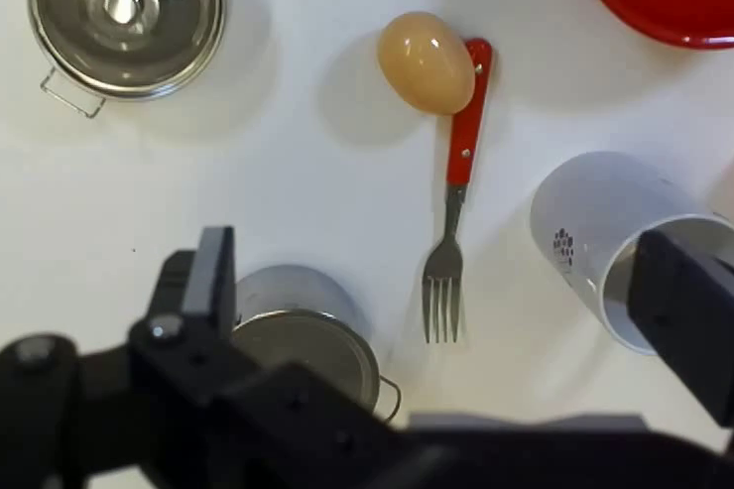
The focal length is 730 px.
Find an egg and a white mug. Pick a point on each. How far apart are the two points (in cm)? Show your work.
Egg: at (423, 55), depth ≈ 38.6 cm
White mug: at (603, 200), depth ≈ 39.6 cm
Difference across the image ≈ 12.7 cm
Depth difference = 39.6 - 38.6 = 1.0 cm
Distance = √(difference across the image² + depth difference²) = √(12.7² + 1.0²) = 12.7 cm
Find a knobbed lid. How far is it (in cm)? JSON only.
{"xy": [127, 5], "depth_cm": 37.5}
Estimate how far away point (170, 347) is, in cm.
11.1
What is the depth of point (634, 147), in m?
0.443
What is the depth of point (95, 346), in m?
0.475
